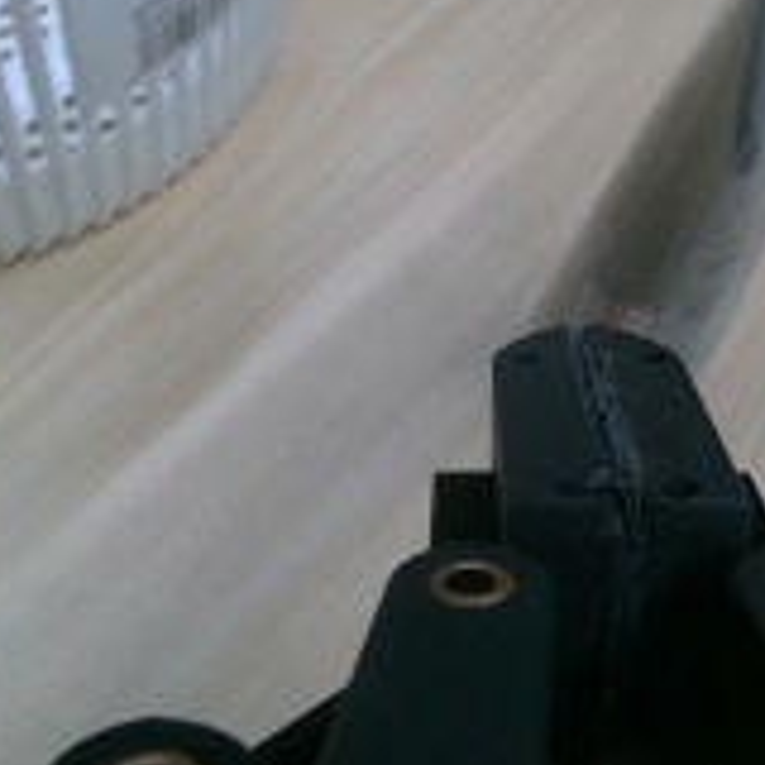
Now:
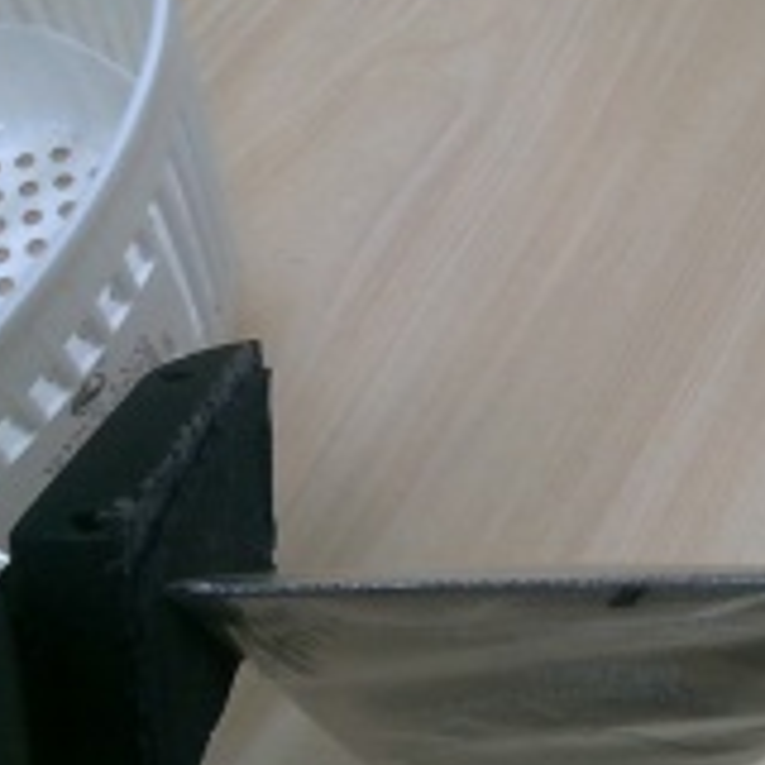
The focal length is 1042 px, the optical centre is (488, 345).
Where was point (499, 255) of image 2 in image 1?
[497, 68]
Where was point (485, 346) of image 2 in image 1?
[477, 126]
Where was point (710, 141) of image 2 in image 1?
[682, 24]
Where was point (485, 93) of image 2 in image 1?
out of view
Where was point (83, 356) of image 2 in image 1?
out of view
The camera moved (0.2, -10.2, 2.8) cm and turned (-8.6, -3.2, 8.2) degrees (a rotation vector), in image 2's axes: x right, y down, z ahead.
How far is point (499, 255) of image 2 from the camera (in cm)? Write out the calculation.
Match in image 1: (497, 68)
Lens distortion: small
Without the rotation = (497, 68) rotated by (8.6, 3.2, -8.2) degrees = (504, -110)
Shift in y = -110 - 255 = -365 px
Pixels from centre = -110 - 345 = -455 px
Depth = (focal length * move down - pixels from centre * move ahead) / shift = (1042 * (-10.2) - (-455) * 2.8) / (-365) = (-10628.4 - (-1274)) / (-365) = -9354.4 / (-365) = 25.6 cm
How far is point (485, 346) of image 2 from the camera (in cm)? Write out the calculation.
Match in image 1: (477, 126)
Lens distortion: small
Without the rotation = (477, 126) rotated by (8.6, 3.2, -8.2) degrees = (492, -44)
Shift in y = -44 - 346 = -390 px
Pixels from centre = -44 - 345 = -389 px
Depth = (focal length * move down - pixels from centre * move ahead) / shift = (1042 * (-10.2) - (-389) * 2.8) / (-390) = (-10628.4 - (-1089.2)) / (-390) = -9539.2 / (-390) = 24.5 cm
